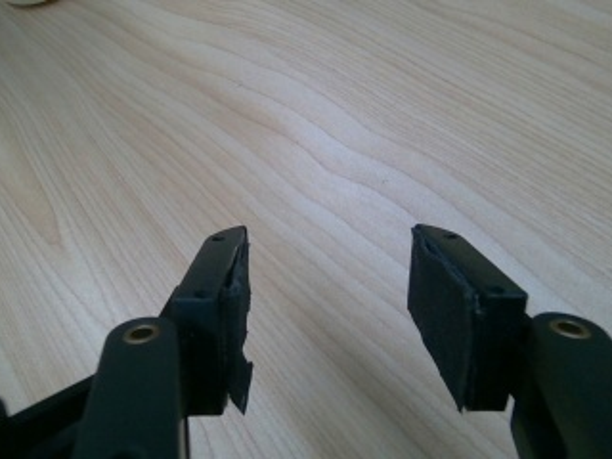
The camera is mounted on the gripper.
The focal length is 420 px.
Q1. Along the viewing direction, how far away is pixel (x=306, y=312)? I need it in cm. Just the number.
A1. 15.2

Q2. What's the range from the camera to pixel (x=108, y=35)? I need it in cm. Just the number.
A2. 23.9

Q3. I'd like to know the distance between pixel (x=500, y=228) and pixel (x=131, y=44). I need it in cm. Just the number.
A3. 21.5

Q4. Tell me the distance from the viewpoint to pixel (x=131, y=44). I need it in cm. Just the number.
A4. 23.2

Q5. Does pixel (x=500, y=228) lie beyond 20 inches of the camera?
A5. no

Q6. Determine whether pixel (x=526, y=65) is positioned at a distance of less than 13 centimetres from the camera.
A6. no

